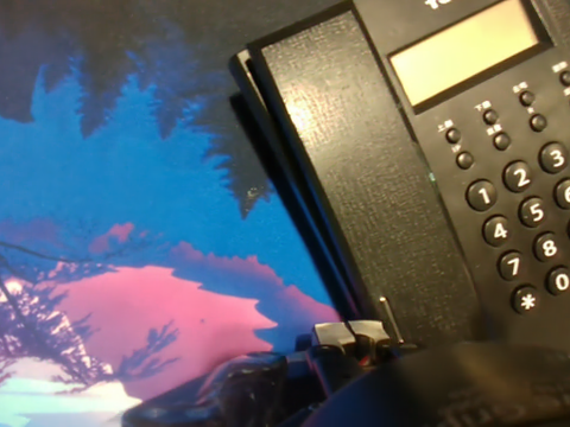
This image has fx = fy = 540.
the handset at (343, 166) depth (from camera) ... 8.5 inches
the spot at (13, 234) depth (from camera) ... 10.4 inches
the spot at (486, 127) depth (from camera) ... 9.4 inches
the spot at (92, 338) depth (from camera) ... 10.3 inches
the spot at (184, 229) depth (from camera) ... 10.7 inches
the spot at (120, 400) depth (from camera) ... 10.2 inches
